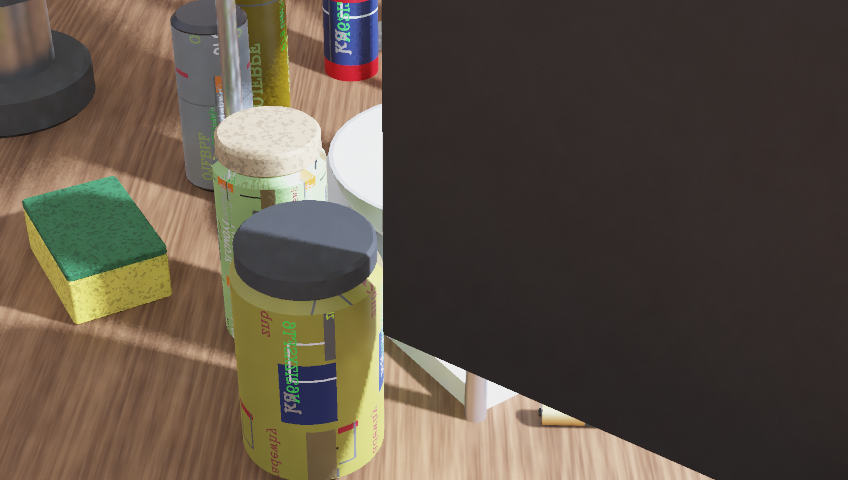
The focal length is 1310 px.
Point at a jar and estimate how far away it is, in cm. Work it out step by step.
Pixel: (309, 339)
Edges: (235, 341), (383, 339)
Size in the image = √((383 - 235)² + (341 - 339)²) = 148 px
Real size ≈ 7.7 cm
Distance from the camera = focal length · real size / size in the image = 1310 · 7.7 / 148 = 68.2 cm
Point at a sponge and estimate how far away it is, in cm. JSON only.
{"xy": [97, 249], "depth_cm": 83.4}
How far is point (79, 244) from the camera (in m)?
0.838
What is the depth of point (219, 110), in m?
0.925
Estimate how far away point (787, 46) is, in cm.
47.2
